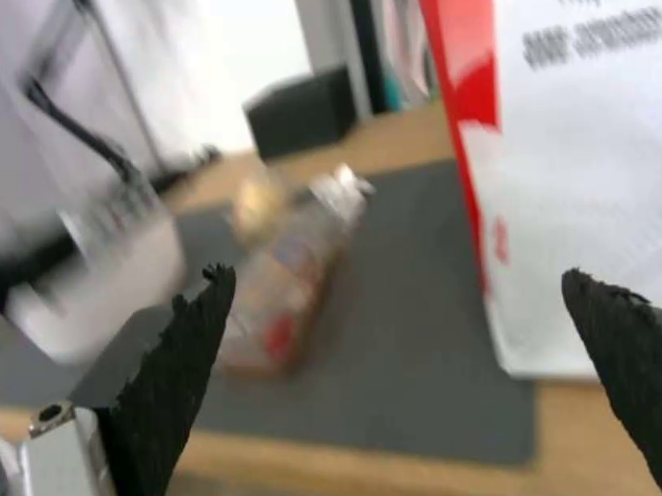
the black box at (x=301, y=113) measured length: 22 cm
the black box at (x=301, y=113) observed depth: 79 cm
